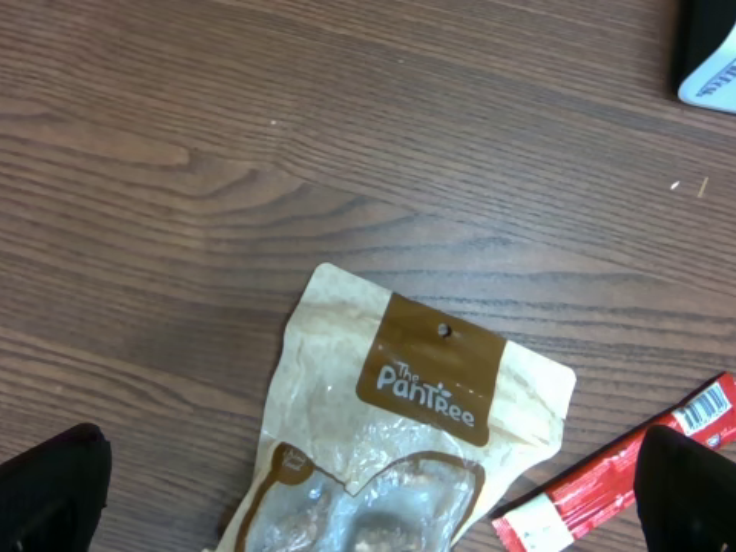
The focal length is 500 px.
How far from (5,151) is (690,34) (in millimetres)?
406

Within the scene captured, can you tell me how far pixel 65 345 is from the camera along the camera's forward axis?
10.74 inches

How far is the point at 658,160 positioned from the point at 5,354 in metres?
0.389

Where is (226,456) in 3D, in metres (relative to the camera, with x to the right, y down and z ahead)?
(-0.078, 0.099, 0.271)

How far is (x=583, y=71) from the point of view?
11.64 inches

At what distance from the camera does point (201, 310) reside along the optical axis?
27.7 cm

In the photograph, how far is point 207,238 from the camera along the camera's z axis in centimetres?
28.0

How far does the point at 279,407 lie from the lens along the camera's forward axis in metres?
0.262

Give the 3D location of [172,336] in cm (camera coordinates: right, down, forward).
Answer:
(-10.8, 3.4, 27.5)

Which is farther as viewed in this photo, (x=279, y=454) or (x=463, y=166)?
(x=463, y=166)

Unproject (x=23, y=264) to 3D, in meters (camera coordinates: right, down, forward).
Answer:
(-0.192, -0.006, 0.275)

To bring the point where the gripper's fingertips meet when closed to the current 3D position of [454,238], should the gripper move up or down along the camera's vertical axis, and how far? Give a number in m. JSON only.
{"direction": "up", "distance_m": 0.055}

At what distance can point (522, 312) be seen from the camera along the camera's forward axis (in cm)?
28.3

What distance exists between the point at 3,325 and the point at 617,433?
1.140ft

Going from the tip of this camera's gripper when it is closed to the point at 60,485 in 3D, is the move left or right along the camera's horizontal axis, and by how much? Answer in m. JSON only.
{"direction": "left", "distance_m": 0.047}

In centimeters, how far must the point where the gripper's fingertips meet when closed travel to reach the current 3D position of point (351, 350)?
15.8

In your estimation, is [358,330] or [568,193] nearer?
[358,330]

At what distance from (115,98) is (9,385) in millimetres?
171

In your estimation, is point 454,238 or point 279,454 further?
point 454,238

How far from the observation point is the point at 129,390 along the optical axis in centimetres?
27.2

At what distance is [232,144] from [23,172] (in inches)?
4.68

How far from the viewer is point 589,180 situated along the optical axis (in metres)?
0.290

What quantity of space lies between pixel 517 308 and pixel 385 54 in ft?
0.548

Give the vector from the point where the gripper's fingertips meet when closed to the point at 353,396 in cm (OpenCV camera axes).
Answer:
(-0.6, 2.5, 15.1)

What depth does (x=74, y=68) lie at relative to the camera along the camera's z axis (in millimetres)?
285
